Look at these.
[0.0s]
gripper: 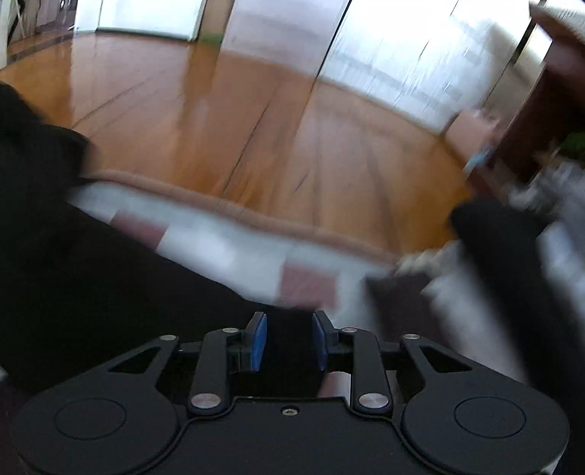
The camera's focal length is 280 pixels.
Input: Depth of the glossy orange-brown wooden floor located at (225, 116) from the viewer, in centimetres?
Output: 55 centimetres
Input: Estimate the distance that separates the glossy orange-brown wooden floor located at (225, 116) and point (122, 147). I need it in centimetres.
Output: 24 centimetres
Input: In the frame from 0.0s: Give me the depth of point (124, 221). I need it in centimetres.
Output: 29 centimetres
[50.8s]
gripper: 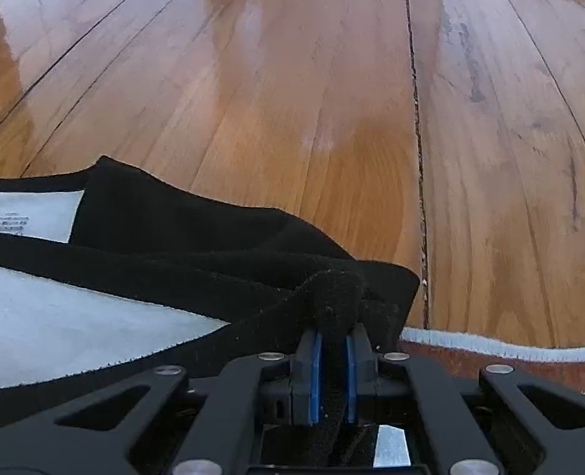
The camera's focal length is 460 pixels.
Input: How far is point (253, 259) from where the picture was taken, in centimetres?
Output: 20 centimetres
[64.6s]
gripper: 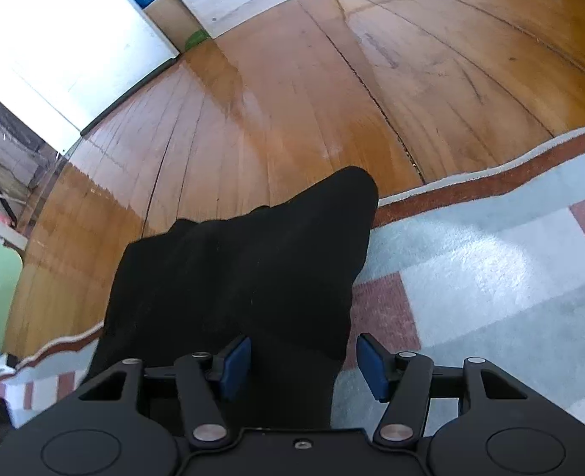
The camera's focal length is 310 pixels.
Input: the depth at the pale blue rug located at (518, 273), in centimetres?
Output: 18 centimetres
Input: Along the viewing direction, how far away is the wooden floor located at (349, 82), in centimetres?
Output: 39 centimetres
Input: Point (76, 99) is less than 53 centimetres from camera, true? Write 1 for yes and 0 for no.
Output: 0
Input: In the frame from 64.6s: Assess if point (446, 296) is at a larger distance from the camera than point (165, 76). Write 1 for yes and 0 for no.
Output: 0
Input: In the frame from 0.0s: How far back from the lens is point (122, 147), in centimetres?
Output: 38 centimetres
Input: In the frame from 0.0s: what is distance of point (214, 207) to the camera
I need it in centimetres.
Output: 35 centimetres
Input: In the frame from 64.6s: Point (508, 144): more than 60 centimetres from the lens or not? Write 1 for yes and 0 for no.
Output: 0
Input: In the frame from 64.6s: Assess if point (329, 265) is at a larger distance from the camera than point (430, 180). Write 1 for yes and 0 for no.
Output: 0
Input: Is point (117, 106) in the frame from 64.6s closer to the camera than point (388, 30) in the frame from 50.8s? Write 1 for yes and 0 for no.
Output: 0
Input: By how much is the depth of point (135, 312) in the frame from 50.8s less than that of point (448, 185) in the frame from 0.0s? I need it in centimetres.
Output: 54 centimetres
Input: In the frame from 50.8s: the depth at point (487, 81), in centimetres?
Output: 34 centimetres
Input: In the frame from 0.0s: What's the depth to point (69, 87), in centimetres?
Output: 48 centimetres
